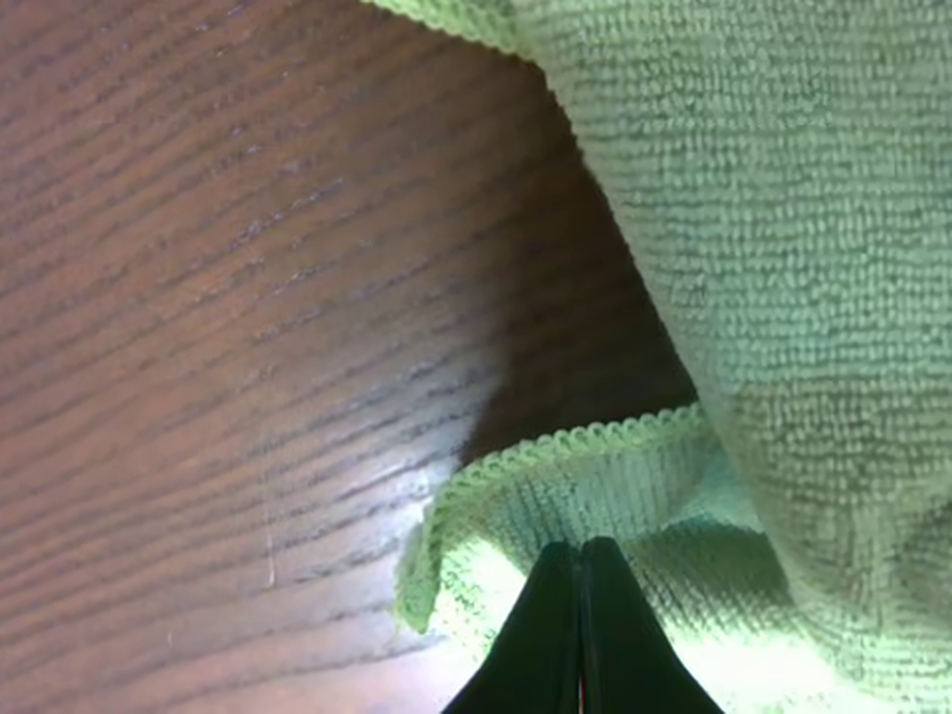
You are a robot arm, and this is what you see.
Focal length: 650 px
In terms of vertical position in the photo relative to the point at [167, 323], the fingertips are further down.
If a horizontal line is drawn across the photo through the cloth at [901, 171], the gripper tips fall below it.
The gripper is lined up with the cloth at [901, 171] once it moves 37 mm right and 60 mm up.
